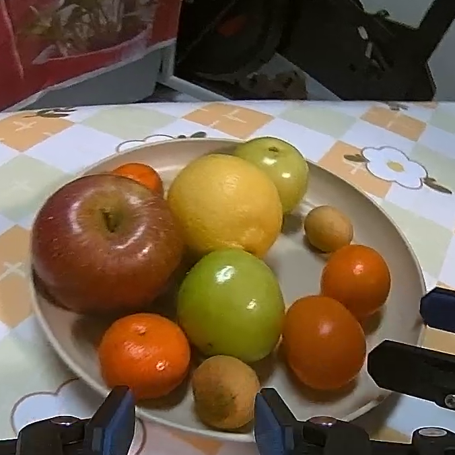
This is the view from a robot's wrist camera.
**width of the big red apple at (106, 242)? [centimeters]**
6.3cm or so.

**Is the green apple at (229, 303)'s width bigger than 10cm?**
No

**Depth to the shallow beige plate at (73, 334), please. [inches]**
The camera is 8.5in from the shallow beige plate at (73, 334).

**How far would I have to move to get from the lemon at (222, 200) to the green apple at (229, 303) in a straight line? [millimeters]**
Looks like 52mm.

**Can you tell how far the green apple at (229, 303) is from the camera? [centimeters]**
That's 19.8cm.

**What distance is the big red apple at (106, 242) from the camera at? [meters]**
Looks like 0.198m.

